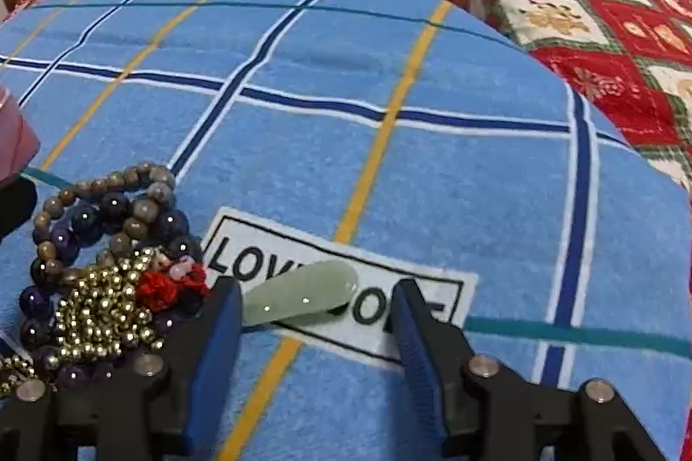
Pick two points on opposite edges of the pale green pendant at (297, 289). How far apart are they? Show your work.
True size ≈ 1.4 cm
Edge pixels: (294, 270), (303, 315)
Apparent size = √((303 - 294)² + (315 - 270)²) = 46 px
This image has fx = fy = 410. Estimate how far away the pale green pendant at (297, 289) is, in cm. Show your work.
Depth = focal length × true size / apparent size = 410 × 1.4 / 46 = 12.5 cm
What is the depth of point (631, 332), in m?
0.081
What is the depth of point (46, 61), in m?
0.243
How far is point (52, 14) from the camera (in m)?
0.294
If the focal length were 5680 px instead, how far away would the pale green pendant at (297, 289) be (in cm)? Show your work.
Depth = focal length × true size / apparent size = 5680 × 1.4 / 46 = 172.9 cm
